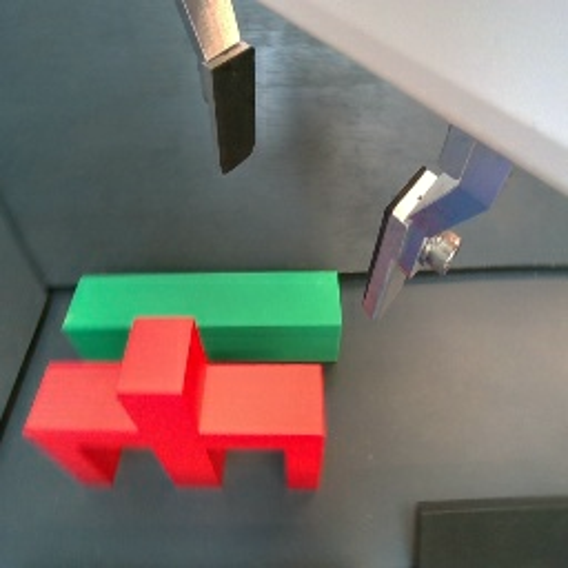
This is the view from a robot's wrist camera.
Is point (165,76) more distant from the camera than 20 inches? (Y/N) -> N
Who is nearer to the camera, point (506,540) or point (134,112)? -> point (506,540)
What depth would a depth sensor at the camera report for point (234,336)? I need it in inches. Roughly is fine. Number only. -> 10
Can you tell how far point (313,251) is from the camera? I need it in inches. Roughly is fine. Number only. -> 12
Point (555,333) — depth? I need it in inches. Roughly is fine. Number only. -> 11
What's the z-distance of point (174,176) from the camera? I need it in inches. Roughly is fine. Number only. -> 12
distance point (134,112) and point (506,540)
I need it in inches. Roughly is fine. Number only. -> 13
